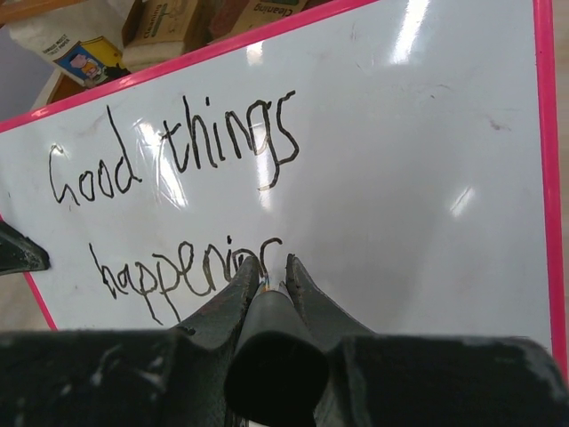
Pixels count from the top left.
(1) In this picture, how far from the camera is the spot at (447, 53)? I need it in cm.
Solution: 14.6 cm
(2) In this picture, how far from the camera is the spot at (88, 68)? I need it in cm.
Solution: 48.8 cm
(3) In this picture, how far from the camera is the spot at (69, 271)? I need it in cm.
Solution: 25.7 cm
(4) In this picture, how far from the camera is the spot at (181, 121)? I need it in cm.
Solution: 19.2 cm
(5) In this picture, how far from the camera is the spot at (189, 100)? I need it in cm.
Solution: 18.7 cm
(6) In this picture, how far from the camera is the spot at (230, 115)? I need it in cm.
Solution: 18.3 cm
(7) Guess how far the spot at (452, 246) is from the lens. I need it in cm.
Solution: 17.6 cm
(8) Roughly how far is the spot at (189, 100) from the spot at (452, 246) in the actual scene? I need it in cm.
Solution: 15.7 cm
